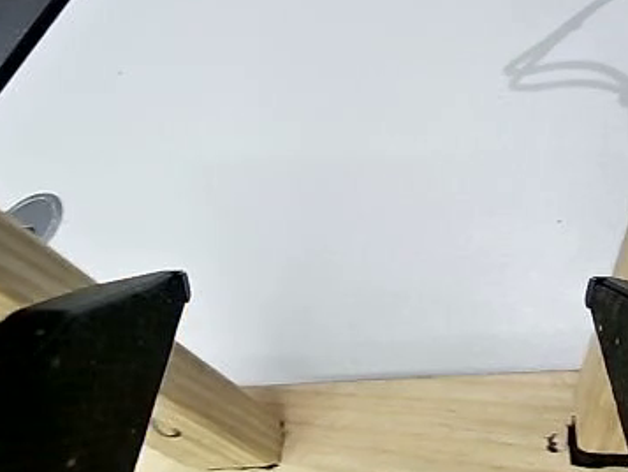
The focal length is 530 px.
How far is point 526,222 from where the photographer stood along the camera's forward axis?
0.24 m

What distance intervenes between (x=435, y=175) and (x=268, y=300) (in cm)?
10.8

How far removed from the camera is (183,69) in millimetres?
422

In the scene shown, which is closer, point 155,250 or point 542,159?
point 542,159

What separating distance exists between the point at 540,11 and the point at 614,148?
0.371 feet

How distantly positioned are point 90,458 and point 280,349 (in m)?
0.19

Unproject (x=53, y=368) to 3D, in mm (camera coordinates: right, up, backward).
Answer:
(-30, -15, -67)

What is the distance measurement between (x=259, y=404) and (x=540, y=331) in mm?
118

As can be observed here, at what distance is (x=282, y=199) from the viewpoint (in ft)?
1.02

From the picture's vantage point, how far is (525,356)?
8.12 inches

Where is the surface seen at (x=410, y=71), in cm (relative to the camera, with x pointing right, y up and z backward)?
(5.9, 10.1, -32.2)

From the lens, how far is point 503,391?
19.1 centimetres

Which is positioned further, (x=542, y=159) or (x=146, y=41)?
(x=146, y=41)

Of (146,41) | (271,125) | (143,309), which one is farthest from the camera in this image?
(146,41)

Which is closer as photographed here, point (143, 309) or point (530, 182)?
point (143, 309)

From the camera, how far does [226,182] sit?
0.34 metres

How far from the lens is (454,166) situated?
272 millimetres

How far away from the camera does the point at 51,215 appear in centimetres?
39.1

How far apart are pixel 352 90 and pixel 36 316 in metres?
0.29

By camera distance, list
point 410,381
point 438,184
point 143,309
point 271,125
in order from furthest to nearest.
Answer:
1. point 271,125
2. point 438,184
3. point 410,381
4. point 143,309

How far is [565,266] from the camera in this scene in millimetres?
218

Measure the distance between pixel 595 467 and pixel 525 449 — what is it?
2.3 cm

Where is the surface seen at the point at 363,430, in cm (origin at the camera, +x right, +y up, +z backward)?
(2.0, -7.7, -20.8)
